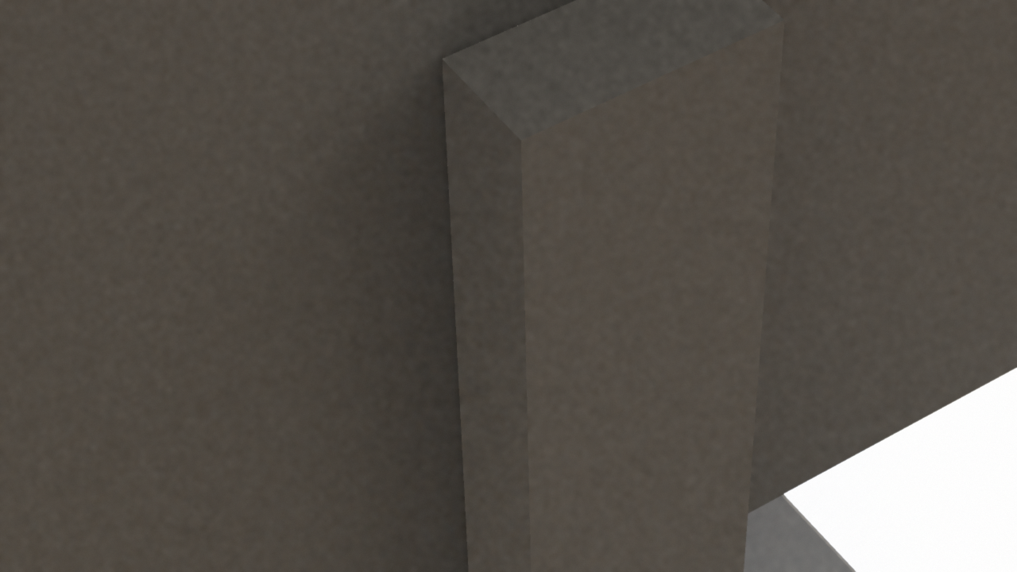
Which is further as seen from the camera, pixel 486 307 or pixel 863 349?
pixel 863 349

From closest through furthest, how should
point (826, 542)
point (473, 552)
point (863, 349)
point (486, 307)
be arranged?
point (486, 307) → point (473, 552) → point (863, 349) → point (826, 542)

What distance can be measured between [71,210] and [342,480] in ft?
0.353

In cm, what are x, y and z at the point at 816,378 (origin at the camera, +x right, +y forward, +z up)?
(7.0, 58.2, -2.1)

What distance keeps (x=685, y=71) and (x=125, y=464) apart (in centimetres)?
12.4

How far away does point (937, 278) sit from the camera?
585mm

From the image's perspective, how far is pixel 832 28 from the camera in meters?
0.504

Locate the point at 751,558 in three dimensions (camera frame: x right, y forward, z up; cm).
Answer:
(6.7, 70.6, -7.5)

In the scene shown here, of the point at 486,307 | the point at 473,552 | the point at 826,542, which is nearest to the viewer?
the point at 486,307

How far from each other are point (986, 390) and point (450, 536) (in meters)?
0.270

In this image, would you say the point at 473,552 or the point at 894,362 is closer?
the point at 473,552

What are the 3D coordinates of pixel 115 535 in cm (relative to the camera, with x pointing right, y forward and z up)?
(-7.3, 47.6, -4.6)

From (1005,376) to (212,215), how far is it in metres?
0.383

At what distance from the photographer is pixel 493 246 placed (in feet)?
1.506

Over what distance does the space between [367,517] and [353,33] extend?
12.5 cm

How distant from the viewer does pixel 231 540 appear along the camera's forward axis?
49.7 centimetres

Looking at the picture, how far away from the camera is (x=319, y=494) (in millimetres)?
504

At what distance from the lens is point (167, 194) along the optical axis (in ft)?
1.406

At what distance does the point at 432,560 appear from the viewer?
0.540 m

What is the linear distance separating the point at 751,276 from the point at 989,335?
141 mm

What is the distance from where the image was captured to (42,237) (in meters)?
0.419

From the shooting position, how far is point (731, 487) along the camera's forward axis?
1.762 feet
